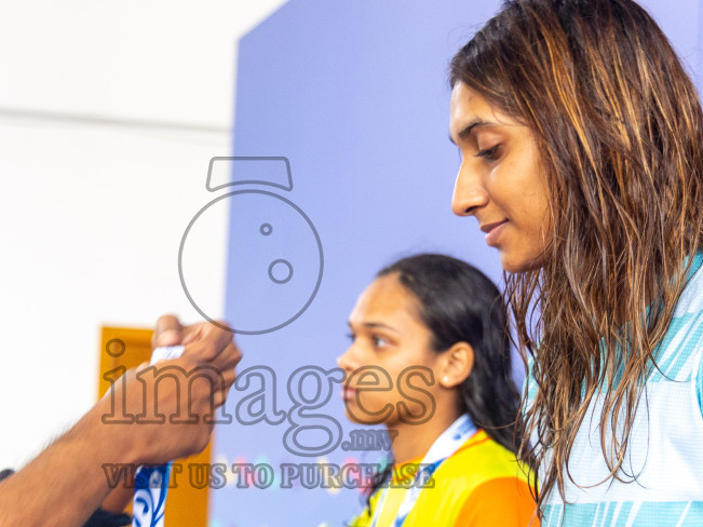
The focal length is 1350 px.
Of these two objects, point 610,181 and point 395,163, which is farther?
point 395,163

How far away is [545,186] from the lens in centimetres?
119

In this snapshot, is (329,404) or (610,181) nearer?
(610,181)

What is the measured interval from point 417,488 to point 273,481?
2.09m

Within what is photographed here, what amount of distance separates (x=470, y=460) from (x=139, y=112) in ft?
16.6

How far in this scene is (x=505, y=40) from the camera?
1.25 meters

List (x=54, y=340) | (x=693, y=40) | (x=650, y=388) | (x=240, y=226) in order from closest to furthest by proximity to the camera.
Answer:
(x=650, y=388), (x=693, y=40), (x=240, y=226), (x=54, y=340)

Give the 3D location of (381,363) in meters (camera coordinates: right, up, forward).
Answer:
(0.05, -0.16, 2.15)

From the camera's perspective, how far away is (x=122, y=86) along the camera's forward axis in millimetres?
6773

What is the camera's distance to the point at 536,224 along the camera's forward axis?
1212 millimetres

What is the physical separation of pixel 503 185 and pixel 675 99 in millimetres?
165

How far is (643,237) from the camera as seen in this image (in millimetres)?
1115

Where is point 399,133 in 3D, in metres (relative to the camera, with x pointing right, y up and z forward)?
(0.12, 0.32, 3.40)

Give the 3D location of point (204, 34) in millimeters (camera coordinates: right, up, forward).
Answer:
(-751, 1168, 6916)

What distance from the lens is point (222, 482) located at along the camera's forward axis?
4393mm

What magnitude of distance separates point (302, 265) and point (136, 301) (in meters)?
2.79

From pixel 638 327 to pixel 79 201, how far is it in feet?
19.4

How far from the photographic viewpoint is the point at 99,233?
6.78 m

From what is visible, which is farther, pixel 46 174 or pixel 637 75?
pixel 46 174

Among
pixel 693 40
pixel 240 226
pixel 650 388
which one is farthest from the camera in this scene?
pixel 240 226

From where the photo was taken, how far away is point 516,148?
121cm

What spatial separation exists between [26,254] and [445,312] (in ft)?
15.9

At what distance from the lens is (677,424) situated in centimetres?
106
